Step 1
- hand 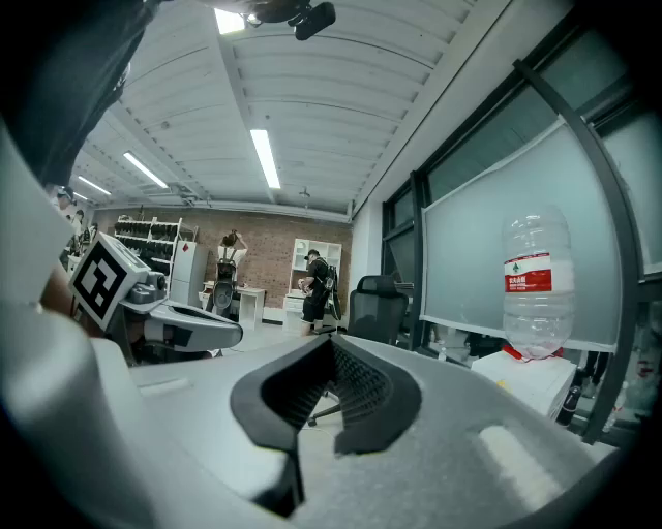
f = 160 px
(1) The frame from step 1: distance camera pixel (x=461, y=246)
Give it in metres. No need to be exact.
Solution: 1.1 m
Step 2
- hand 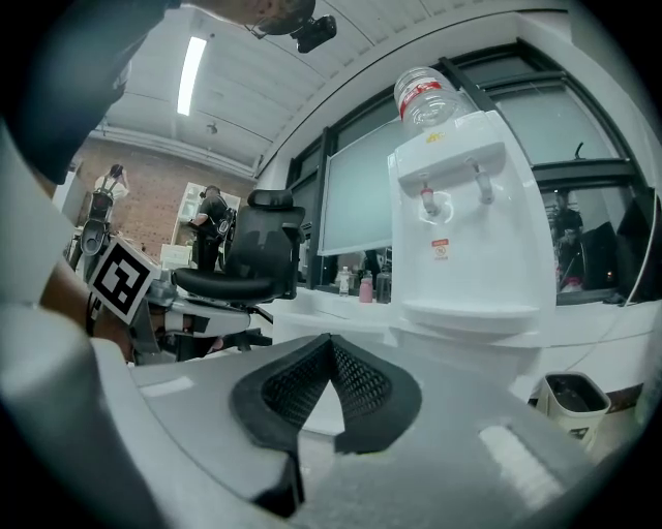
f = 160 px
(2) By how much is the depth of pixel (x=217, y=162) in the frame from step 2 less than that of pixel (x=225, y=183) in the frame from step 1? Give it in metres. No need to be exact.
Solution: 0.4 m
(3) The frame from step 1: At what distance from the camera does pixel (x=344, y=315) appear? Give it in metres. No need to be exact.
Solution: 3.2 m
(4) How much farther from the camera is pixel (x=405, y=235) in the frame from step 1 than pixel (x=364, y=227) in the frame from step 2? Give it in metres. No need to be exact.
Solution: 0.8 m
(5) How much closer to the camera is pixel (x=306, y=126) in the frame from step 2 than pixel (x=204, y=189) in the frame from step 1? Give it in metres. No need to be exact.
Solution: 1.0 m
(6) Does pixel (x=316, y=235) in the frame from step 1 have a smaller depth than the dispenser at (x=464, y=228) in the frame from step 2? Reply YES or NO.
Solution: NO
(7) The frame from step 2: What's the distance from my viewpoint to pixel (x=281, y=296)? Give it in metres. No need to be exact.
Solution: 0.7 m
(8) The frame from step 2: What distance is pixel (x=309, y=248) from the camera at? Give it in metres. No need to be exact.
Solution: 1.6 m
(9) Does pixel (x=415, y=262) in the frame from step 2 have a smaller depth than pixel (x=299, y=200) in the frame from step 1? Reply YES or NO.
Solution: YES
